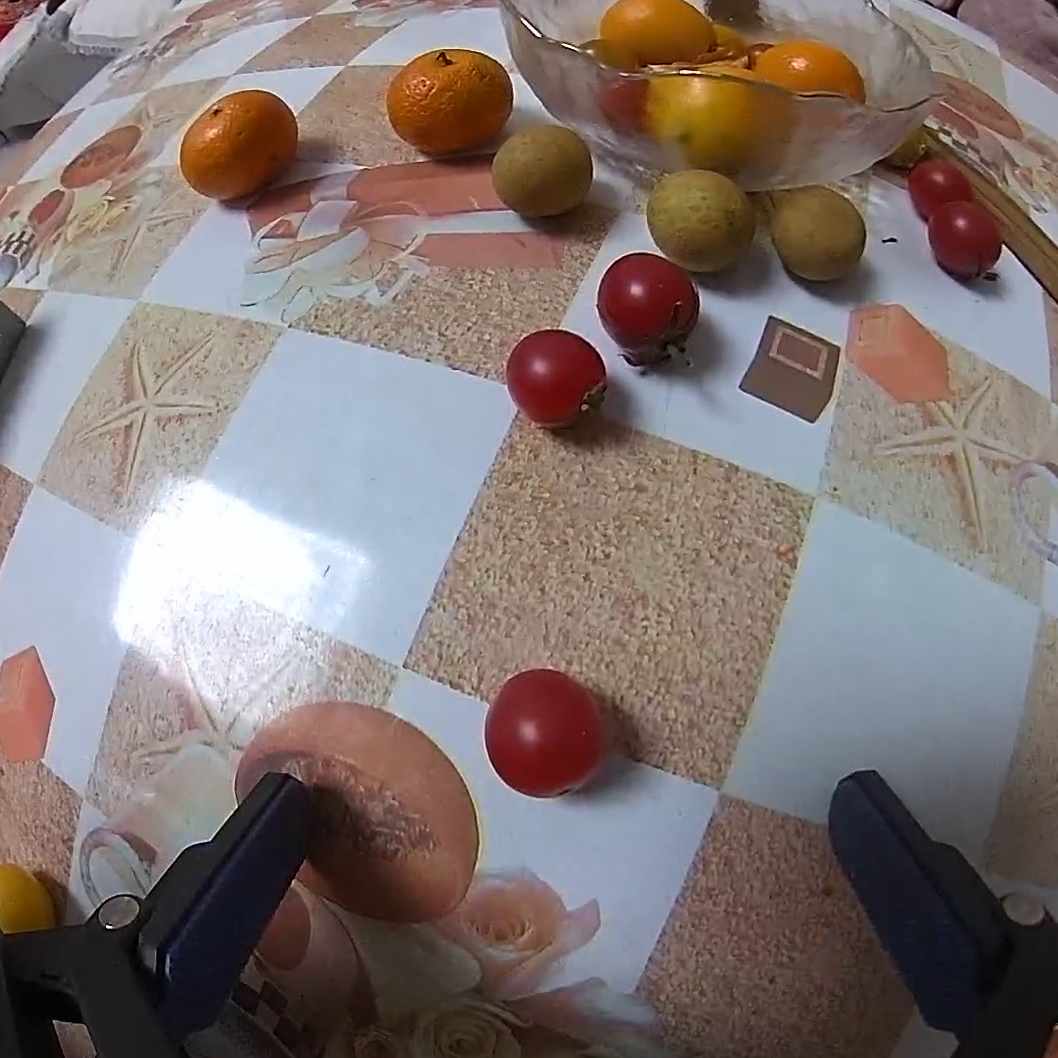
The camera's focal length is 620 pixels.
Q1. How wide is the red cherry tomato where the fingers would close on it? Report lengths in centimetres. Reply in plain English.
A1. Probably around 2.1 centimetres.

